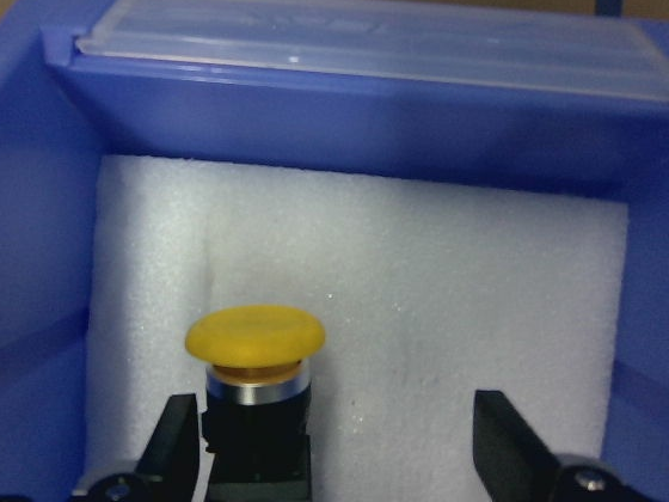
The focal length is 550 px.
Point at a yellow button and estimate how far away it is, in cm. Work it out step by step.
Pixel: (253, 335)
Endpoints: (186, 336), (324, 336)
Apparent span = 324 - 186 = 138 px
Actual span ≈ 3.7 cm
Depth = focal length * actual span / apparent span = 550 * 3.7 / 138 = 14.7 cm
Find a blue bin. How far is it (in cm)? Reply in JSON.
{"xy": [514, 100], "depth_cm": 14.4}
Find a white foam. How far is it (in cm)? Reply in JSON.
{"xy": [447, 292], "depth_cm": 17.9}
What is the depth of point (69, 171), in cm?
16.4
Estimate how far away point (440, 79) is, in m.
0.143
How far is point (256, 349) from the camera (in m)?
0.141
